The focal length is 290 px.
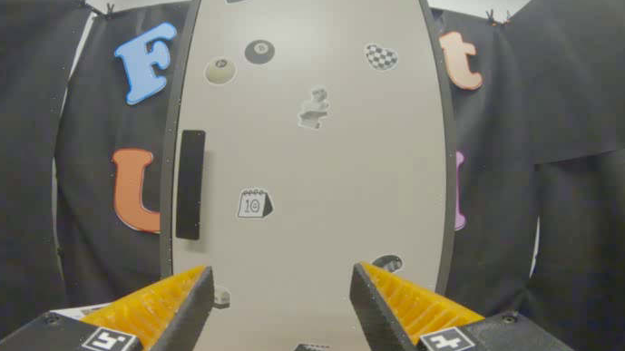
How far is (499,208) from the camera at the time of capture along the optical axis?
89.1 centimetres

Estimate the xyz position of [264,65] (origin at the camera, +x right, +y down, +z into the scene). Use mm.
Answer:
(-62, -170, 365)

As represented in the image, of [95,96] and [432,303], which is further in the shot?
[95,96]

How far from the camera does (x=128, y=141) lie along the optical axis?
32.58 inches

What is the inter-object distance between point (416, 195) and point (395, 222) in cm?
4.8

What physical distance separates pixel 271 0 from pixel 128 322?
0.484m

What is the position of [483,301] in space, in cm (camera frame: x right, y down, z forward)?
(65.5, 55.1, 85.0)

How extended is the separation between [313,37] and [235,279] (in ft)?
1.286

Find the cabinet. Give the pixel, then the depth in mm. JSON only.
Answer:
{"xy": [313, 186], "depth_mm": 355}

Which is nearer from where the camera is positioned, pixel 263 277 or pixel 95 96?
pixel 263 277

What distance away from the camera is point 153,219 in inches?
30.62

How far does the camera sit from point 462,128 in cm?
96.0

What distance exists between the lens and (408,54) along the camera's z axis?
377mm

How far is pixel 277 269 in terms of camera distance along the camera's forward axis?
345 millimetres

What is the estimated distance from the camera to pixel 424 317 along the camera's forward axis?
92 millimetres

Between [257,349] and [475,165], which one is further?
[475,165]

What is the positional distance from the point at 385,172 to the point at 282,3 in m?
0.331

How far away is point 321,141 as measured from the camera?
0.360 metres
